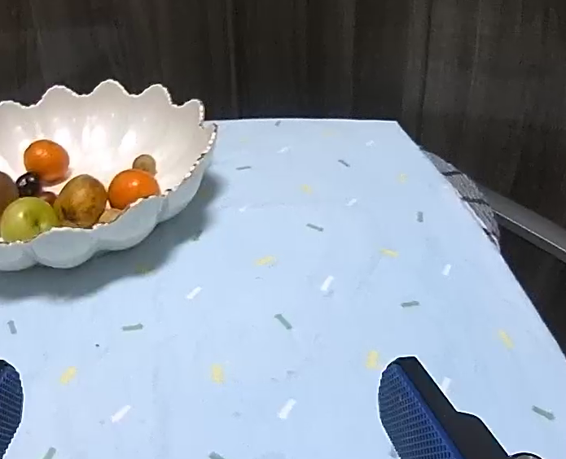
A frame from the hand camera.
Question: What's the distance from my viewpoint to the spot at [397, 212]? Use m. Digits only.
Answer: 0.44

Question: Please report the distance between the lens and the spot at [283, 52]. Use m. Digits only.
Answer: 0.74

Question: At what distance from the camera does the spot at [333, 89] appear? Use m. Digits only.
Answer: 0.69

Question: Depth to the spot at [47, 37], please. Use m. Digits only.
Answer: 0.60

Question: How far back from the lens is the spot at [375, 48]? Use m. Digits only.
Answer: 0.60

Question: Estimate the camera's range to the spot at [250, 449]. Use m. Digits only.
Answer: 0.25

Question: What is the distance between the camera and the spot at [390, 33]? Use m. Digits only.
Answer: 0.57

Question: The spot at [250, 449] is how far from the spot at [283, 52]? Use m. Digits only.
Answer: 0.62

